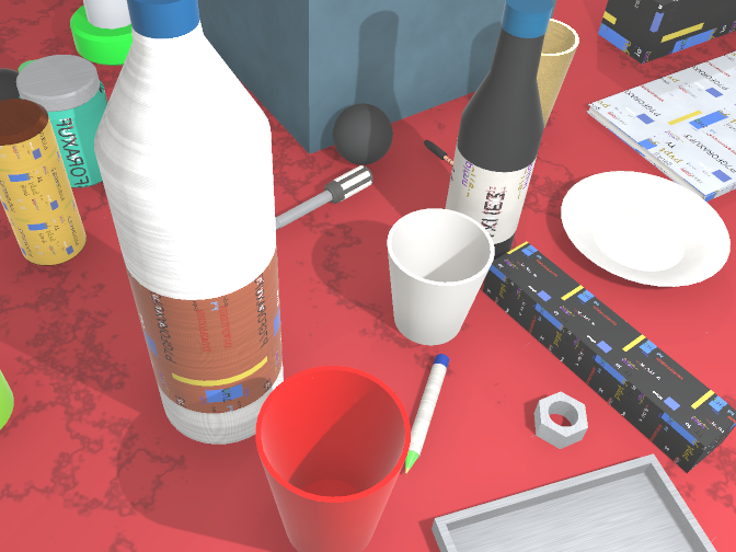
Question: What is the depth separation between the bottle at (195, 221) and the cup at (332, 455), the farther of the two (cm)? Tell me briefly.
Answer: 12.2 cm farther.

Question: The nut at (564, 410) from the cup at (332, 455), distance (cm)? Tell me briefly.
Answer: Straight line: 17.5 cm.

Question: The spot at pixel (49, 48) nearer to the lens than the nut at (564, 410)? Return a boolean.
Answer: False

Question: Which is farther away in this picture, the spot at pixel (22, 58) or the jar at (69, 110)? Tell me briefly.
Answer: The spot at pixel (22, 58) sits farther back.

